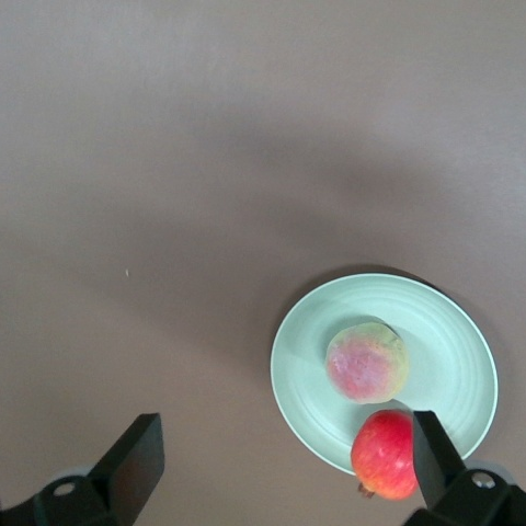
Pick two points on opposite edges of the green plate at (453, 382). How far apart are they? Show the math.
True size: about 22.2 cm
Edges: (273, 385), (491, 354)
Size in pixels = sqrt((491 - 273)^2 + (385 - 354)^2) = 220 px
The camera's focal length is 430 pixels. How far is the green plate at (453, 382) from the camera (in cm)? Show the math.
Distance = focal length * true size / size in pixels = 430 * 22.2 / 220 = 43.4 cm
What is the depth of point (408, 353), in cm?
42.1
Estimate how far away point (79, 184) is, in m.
0.492
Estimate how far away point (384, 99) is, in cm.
37.9
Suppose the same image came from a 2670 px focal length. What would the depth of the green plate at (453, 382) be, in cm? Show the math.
Distance = focal length * true size / size in pixels = 2670 * 22.2 / 220 = 269.4 cm
